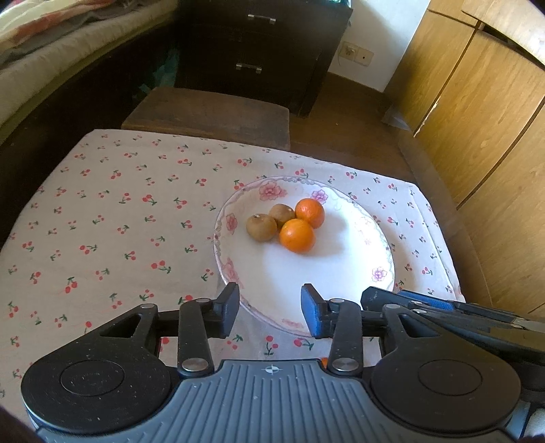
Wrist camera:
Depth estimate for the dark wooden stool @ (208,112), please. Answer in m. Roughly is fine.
It's about 0.39 meters away.

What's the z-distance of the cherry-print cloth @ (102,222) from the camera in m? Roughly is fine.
Maybe 0.23 meters.

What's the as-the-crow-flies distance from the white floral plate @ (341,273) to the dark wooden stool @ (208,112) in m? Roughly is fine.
I get 0.33 meters.

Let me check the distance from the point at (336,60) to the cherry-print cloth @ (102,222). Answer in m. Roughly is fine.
Estimated: 1.30 meters.

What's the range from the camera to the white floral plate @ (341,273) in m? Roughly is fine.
The white floral plate @ (341,273) sits about 0.26 meters away.

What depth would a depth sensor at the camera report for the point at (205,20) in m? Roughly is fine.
Roughly 0.62 meters from the viewpoint.

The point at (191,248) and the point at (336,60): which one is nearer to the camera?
The point at (191,248) is closest.

